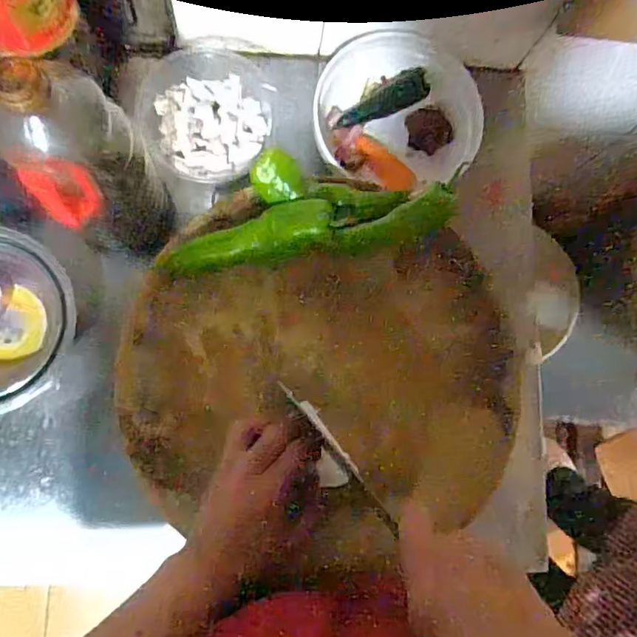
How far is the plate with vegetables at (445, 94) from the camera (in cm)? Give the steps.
Endpoints: (312, 107), (483, 108)
Physical span: about 19.2 cm
Span in the image = sqrt((483 - 312)^2 + (108 - 107)^2) = 171 px
Focal length: about 560 px
Depth = focal length * physical span / span in the image = 560 * 19.2 / 171 = 62.9 cm
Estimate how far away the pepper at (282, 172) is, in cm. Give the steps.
Endpoints: (249, 178), (306, 178)
Physical span: about 5.3 cm
Span in the image = 306 - 249 = 57 px
Depth = focal length * physical span / span in the image = 560 * 5.3 / 57 = 52.1 cm
